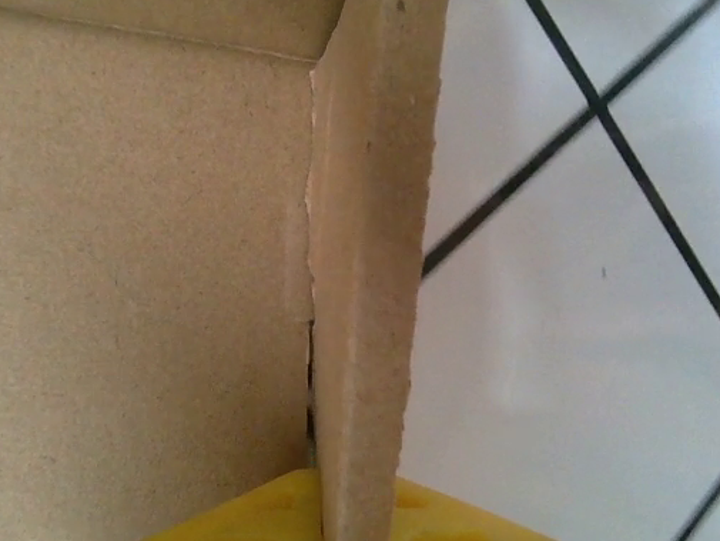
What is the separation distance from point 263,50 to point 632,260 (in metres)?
0.10

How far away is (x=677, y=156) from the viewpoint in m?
0.15

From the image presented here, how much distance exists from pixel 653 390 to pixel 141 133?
13.1 centimetres

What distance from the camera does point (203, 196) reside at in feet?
0.35

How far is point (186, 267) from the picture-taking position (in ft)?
0.34

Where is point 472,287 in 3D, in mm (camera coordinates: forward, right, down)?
(123, 24, 4)

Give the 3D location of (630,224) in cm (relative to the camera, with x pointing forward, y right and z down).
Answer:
(14.0, 6.6, -1.1)

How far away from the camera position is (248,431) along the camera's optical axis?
0.353 ft

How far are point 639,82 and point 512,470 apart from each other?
98mm

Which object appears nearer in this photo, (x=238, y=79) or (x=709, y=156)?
(x=238, y=79)

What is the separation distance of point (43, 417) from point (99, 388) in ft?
0.04

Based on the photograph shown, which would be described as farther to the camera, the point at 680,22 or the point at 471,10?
the point at 680,22

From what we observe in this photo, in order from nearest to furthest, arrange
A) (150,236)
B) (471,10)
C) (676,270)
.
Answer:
(150,236) → (471,10) → (676,270)

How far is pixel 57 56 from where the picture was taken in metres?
0.10

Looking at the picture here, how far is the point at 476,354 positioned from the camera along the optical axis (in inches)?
4.82

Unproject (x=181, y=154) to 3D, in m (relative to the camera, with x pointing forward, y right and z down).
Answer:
(0.105, -0.033, -0.022)

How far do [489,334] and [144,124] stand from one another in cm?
8.2

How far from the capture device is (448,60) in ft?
0.40

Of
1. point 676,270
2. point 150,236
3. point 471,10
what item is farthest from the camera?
point 676,270

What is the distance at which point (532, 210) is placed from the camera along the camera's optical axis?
12.9 cm

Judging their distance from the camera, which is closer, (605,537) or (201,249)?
(201,249)

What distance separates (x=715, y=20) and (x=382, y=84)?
0.14m

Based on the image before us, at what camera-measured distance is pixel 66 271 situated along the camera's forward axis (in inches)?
3.91
